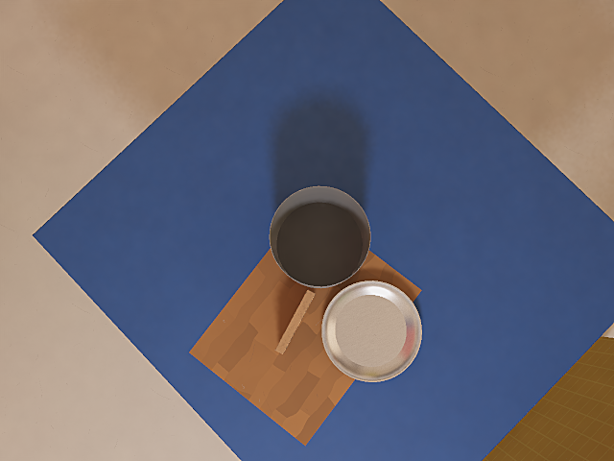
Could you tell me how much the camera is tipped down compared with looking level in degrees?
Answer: 83°.
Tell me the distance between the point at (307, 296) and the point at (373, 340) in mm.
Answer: 163 mm.
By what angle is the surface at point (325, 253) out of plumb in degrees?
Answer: 90°.
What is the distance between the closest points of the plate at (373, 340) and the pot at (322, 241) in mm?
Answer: 11 mm.
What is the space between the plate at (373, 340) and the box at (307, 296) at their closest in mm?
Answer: 29 mm.
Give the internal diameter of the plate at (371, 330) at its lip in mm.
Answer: 171 mm.
